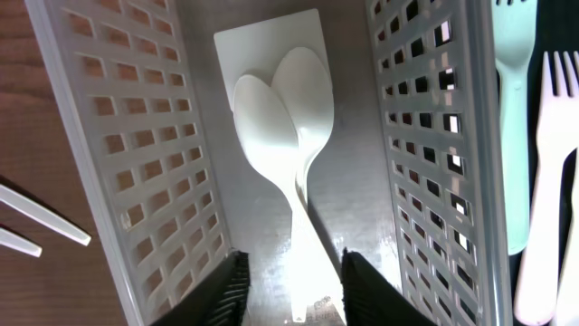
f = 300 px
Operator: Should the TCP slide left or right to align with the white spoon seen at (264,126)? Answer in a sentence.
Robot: To center on the white spoon seen at (264,126), the arm must translate left.
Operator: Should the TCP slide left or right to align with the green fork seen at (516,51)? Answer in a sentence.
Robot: To center on the green fork seen at (516,51), the arm must translate right.
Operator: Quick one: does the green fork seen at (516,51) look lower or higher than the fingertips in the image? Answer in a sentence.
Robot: In the image, the green fork seen at (516,51) appears higher than the fingertips.
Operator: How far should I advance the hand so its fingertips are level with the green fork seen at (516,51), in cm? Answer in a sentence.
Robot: Along the tool axis, the green fork seen at (516,51) sits beyond the tool tip by 8.5 centimeters.
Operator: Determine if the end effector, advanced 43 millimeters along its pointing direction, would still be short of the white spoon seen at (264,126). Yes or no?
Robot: yes
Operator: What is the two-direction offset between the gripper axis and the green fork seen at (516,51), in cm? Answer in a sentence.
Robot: The in-plane displacement from the gripper axis to the green fork seen at (516,51) amounts to 11.3 centimeters to the right and 5.9 centimeters up.
